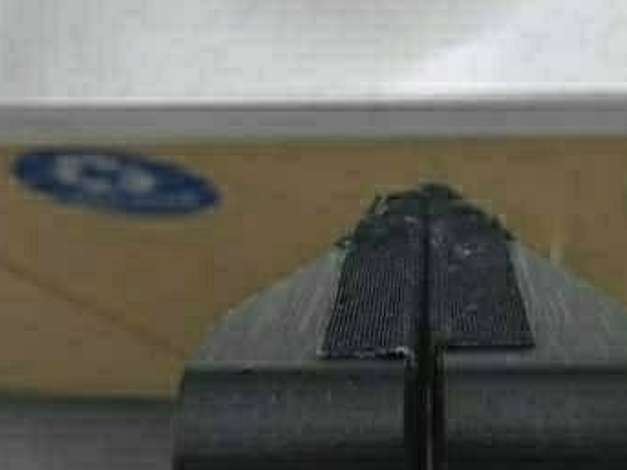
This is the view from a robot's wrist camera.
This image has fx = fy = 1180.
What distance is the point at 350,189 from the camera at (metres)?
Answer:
0.529
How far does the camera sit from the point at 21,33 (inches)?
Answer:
17.3
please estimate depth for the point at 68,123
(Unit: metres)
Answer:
0.441
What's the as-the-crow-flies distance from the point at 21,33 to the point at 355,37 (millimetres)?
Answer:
128
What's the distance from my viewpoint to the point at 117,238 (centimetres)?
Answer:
66.3
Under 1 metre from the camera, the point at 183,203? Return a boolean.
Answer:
true
